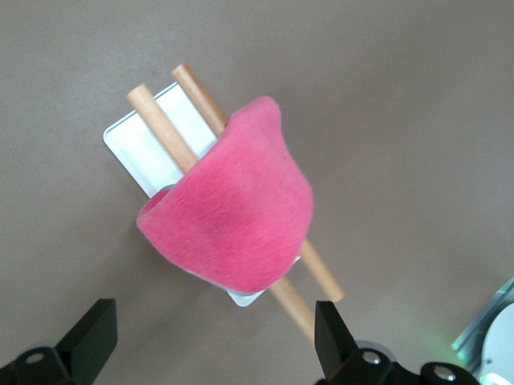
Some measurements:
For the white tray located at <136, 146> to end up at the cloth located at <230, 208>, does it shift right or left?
right
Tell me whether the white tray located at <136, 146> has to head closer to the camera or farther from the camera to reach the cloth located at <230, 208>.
closer
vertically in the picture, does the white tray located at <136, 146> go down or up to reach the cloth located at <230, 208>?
down
